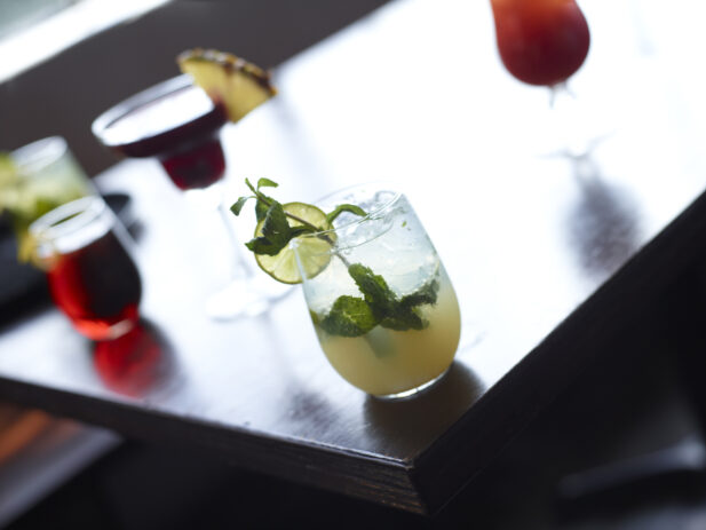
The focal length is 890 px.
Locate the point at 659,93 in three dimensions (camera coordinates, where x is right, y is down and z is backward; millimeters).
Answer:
(360, -202, -1048)

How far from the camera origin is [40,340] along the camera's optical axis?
1229 mm

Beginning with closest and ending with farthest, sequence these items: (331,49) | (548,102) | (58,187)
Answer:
1. (548,102)
2. (58,187)
3. (331,49)

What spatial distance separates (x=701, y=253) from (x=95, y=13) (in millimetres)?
2792

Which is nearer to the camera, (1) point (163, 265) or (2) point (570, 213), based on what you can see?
(2) point (570, 213)

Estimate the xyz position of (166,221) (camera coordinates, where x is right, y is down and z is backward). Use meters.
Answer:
(-0.30, -0.07, -1.45)

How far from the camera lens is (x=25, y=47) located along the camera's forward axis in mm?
3134

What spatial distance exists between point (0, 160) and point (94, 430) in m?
0.56

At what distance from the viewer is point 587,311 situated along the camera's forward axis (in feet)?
2.36

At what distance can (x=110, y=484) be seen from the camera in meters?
1.99

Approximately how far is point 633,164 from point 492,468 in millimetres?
1072

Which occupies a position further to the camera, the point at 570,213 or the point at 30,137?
the point at 30,137

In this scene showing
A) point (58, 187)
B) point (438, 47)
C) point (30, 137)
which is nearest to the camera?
point (58, 187)

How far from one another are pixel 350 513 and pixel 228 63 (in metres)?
1.16

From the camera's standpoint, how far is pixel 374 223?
649mm

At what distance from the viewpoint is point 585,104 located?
3.58 ft

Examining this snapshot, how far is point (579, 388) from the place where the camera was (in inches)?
77.5

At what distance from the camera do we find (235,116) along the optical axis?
1062 millimetres

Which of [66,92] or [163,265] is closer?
[163,265]

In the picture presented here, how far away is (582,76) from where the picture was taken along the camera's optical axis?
1.19m

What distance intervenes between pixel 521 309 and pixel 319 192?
0.50 m

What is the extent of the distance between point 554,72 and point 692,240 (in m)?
0.28

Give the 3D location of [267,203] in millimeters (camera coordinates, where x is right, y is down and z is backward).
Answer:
(-63, -46, -658)
